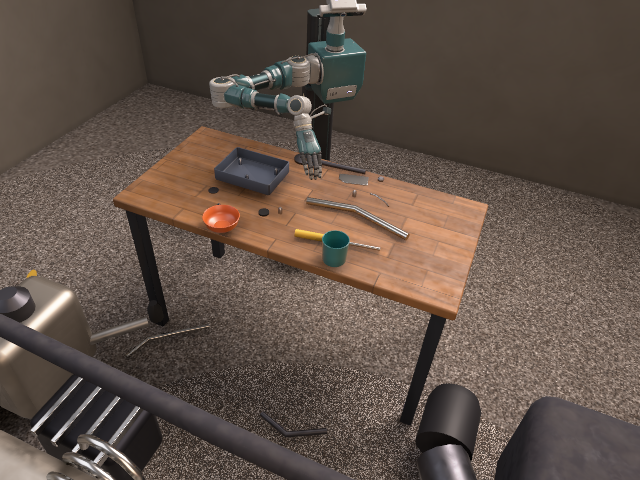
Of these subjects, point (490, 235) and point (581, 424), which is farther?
point (490, 235)

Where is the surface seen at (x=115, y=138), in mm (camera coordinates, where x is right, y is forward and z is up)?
(-1435, 3609, 712)

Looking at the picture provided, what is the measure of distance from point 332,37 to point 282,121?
188.9 cm

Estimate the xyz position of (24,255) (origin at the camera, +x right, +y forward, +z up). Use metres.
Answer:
(-1.561, 2.716, -0.082)

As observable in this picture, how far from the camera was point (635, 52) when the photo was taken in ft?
9.096

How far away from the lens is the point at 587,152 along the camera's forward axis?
10.487ft

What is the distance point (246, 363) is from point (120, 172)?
1.714 m

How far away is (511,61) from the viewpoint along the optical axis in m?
3.048

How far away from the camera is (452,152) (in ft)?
11.677

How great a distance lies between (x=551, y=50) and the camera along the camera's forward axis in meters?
2.927

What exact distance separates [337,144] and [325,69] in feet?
5.284

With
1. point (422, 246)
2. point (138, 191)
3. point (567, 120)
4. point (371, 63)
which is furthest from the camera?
point (371, 63)

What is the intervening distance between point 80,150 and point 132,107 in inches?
25.66

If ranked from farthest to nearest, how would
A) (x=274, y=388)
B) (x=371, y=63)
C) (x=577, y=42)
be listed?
(x=371, y=63) > (x=577, y=42) > (x=274, y=388)

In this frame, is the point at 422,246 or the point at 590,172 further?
the point at 590,172

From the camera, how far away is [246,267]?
2.728m

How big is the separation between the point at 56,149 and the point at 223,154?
1.909 m

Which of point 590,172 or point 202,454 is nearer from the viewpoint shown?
point 202,454

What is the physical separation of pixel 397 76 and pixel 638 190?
167.7 centimetres

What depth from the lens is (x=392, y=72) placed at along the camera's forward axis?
3.378 metres

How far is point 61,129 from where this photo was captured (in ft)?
11.718

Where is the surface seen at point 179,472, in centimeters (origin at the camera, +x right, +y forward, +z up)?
(-52.4, 191.7, -86.7)

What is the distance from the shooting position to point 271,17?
347.8 cm
